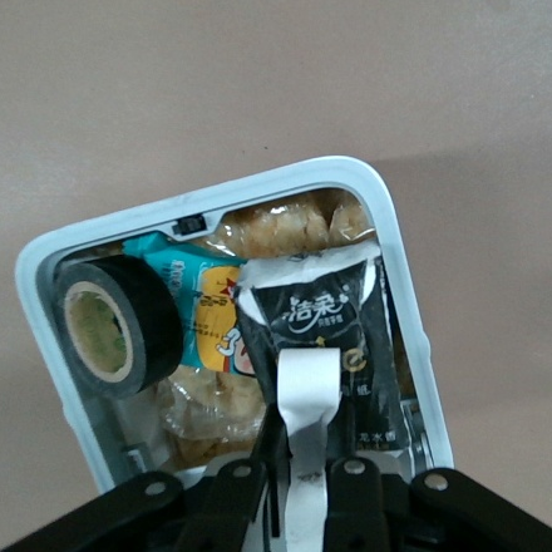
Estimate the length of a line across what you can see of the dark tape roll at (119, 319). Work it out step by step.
Physical size ≈ 5.2 cm
Opposite edges: (108, 257), (131, 394)
Size in the image = √((131 - 108)² + (394 - 257)²) = 139 px
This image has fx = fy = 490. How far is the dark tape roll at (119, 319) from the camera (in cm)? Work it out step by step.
Depth = focal length × physical size / size in the image = 490 × 5.2 / 139 = 18.3 cm
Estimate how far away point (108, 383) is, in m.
0.185
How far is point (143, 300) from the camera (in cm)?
17.4
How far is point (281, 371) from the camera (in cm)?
15.1
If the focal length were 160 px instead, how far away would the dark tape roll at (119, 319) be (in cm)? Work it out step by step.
Depth = focal length × physical size / size in the image = 160 × 5.2 / 139 = 6.0 cm
